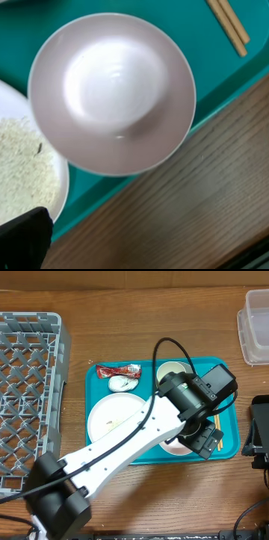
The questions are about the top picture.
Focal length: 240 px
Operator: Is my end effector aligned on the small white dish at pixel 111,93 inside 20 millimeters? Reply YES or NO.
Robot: NO
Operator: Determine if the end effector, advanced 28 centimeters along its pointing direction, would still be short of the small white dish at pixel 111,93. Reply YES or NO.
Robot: NO
